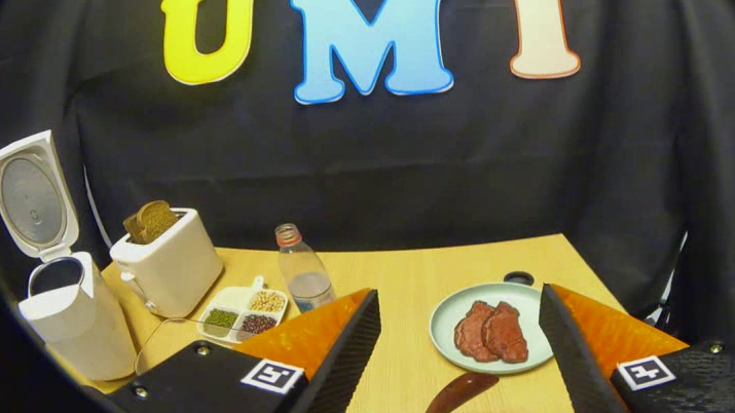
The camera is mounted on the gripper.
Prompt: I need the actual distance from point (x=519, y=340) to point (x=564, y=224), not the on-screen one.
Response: Close to 46.9 centimeters.

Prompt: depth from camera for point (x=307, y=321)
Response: Depth: 12.6 centimeters.

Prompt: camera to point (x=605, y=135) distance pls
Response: Close to 61.4 centimeters.

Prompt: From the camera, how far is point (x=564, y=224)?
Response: Maybe 71.7 centimeters.

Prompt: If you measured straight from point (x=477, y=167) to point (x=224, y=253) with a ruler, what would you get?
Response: About 67.9 centimeters apart.

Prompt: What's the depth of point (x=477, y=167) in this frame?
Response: Maybe 70.8 centimeters.

